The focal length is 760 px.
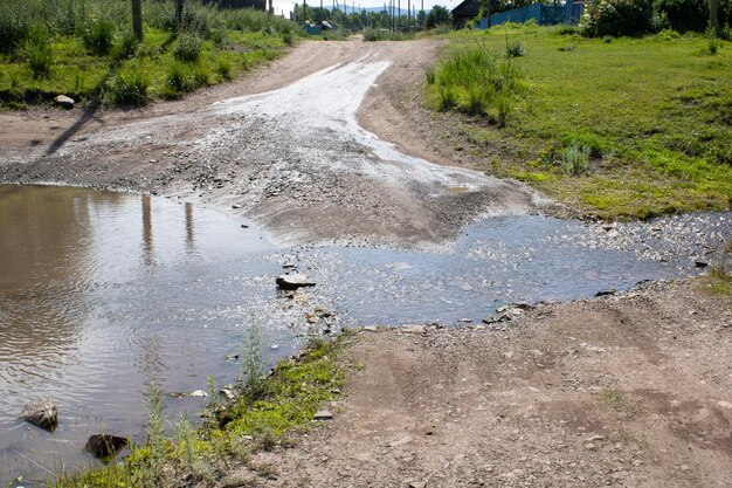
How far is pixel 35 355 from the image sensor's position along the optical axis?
6.58 m

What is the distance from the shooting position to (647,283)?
8.23m

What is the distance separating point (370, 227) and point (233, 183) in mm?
3075

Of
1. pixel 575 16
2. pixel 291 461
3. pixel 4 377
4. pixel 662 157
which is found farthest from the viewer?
pixel 575 16

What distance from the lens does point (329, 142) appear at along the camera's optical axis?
14148mm

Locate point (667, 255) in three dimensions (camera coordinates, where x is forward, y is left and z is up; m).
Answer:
(9.23, -3.64, -0.14)

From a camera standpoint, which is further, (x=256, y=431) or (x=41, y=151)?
(x=41, y=151)

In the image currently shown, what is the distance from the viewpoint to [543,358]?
6375mm

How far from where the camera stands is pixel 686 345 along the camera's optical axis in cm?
654

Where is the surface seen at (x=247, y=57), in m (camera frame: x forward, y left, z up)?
(23.23, 3.61, 5.65)

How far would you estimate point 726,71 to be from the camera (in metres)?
18.7

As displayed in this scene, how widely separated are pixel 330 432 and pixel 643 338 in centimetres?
310

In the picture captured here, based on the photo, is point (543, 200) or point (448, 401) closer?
point (448, 401)

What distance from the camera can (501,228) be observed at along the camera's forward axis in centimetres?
1020

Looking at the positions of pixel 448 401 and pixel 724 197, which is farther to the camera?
pixel 724 197

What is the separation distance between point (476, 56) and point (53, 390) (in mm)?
15602

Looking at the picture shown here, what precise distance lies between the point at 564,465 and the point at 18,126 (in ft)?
45.3

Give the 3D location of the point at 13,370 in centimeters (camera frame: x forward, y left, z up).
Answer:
(628, 289, -104)

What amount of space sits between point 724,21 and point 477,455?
31635 millimetres

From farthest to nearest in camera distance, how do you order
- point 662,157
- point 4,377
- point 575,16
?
point 575,16, point 662,157, point 4,377

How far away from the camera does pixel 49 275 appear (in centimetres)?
853

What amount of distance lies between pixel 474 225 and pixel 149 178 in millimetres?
5597

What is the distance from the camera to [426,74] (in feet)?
67.1
